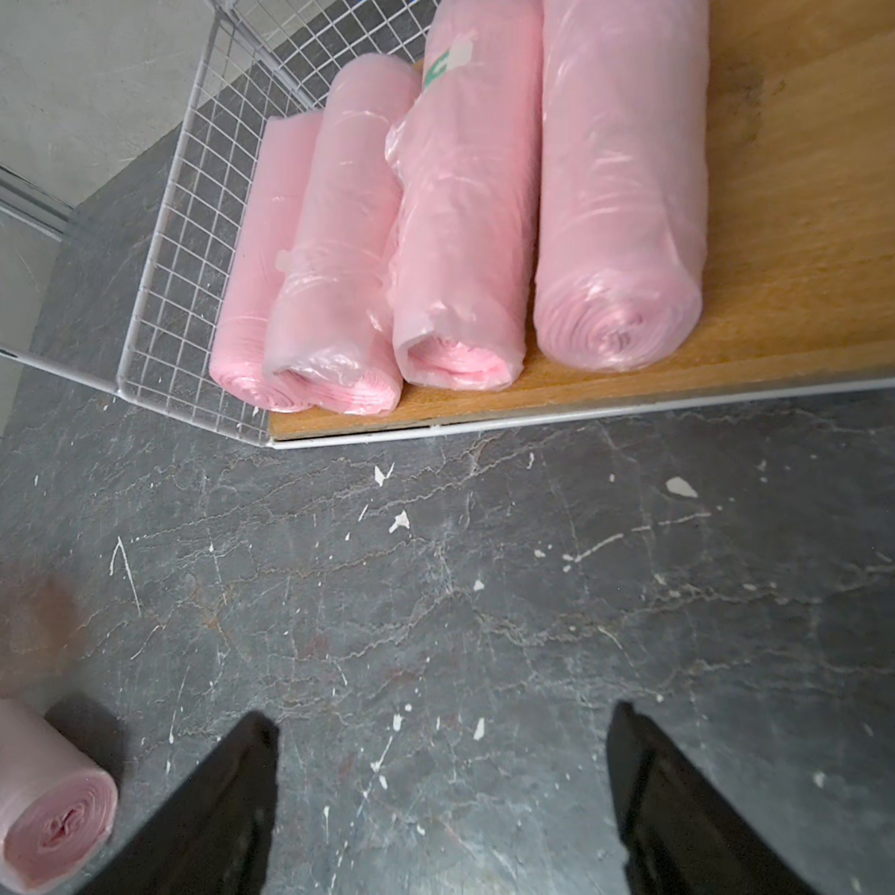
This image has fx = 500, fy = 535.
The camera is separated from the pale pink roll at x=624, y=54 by 13.6 cm.
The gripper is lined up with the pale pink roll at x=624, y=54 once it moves 4.6 cm to the right and 11.7 cm up.
